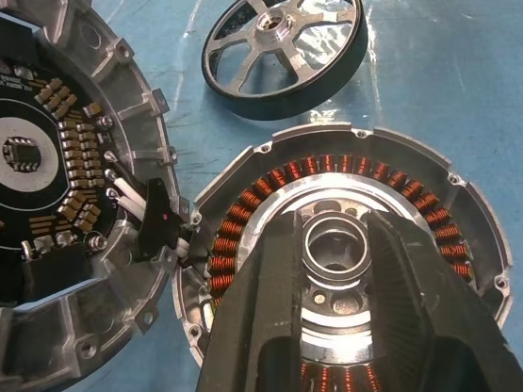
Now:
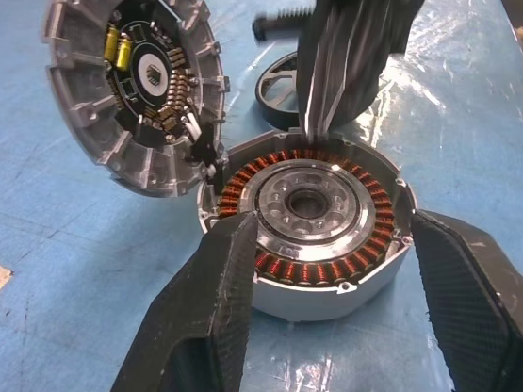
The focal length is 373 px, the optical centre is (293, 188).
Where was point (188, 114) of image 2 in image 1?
[116, 181]
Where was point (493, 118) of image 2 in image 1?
[511, 23]
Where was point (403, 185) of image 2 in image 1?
[462, 184]
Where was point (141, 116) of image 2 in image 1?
[27, 243]
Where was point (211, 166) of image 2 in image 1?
[179, 241]
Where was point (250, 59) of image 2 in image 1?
[181, 23]
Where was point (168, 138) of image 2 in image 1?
[94, 243]
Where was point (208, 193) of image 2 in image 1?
[189, 281]
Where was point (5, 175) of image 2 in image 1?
out of view
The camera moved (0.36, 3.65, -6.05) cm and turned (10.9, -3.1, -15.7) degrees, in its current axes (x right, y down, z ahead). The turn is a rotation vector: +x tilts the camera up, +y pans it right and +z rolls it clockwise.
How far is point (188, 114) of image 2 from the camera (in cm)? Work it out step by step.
Match in image 1: (116, 181)
Lens distortion: small
With the camera's turn undone = (116, 181) rotated by (-10.9, 3.1, 15.7) degrees = (138, 207)
Disparity in y = 207 - 114 = 93 px
Pixels from centre = 207 - 188 = 19 px
Depth = (focal length * move down - pixels from centre * move ahead) / disparity = (373 * 3.65 - 19 * (-6.05)) / 93 = (1361.45 - (-114.95)) / 93 = 1476.4 / 93 = 15.9 cm
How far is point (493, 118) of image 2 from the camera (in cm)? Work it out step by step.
Match in image 1: (511, 23)
Lens distortion: small
With the camera's turn undone = (511, 23) rotated by (-10.9, 3.1, 15.7) degrees = (554, 162)
Disparity in x = 554 - 493 = 61 px
Pixels from centre = 554 - 293 = 261 px
Depth = (focal length * move right - pixels from centre * move ahead) / disparity = (373 * 0.36 - 261 * (-6.05)) / 61 = (134.28 - (-1579.05)) / 61 = 1713.33 / 61 = 28.1 cm
